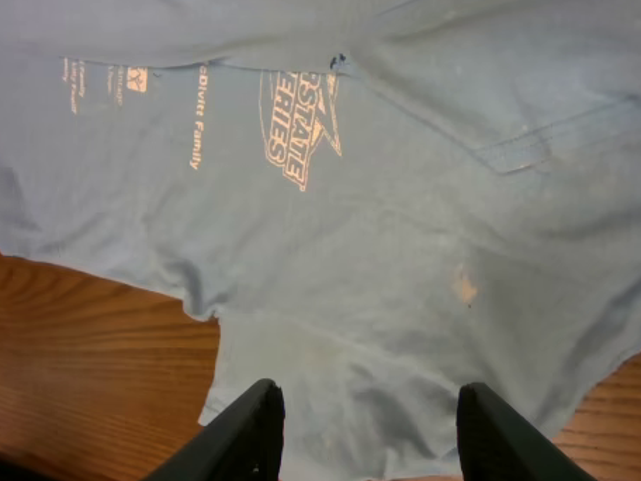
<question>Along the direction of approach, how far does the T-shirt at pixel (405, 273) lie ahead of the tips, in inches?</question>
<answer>About 6.8 in, forward only.</answer>
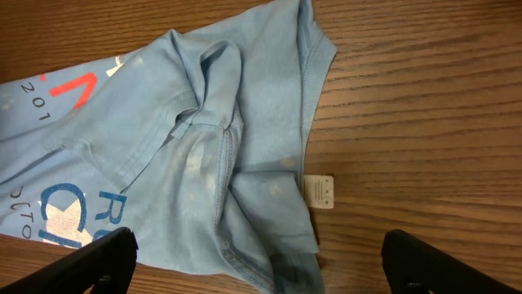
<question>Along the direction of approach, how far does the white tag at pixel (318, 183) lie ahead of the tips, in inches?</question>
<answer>About 4.3 in, forward only.</answer>
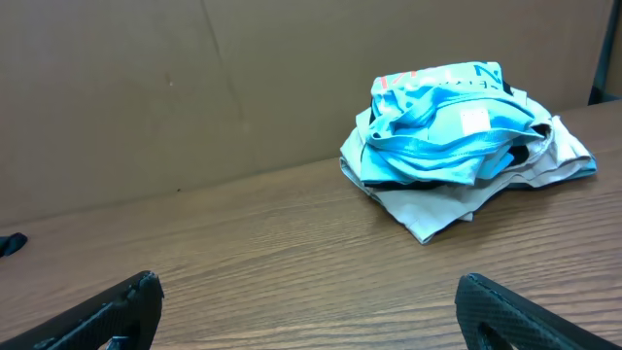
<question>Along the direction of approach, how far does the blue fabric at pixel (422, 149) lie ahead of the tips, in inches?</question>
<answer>About 9.9 in, forward only.</answer>
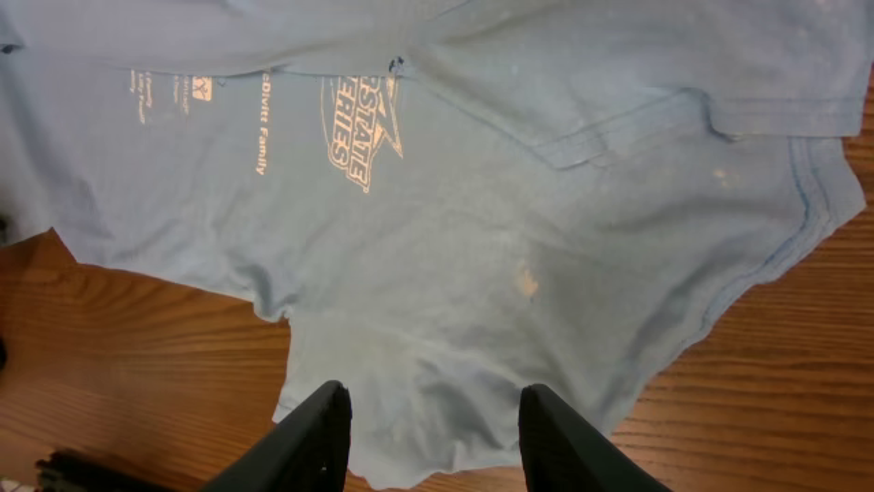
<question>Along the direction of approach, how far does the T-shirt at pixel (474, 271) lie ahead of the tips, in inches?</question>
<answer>About 6.7 in, forward only.</answer>
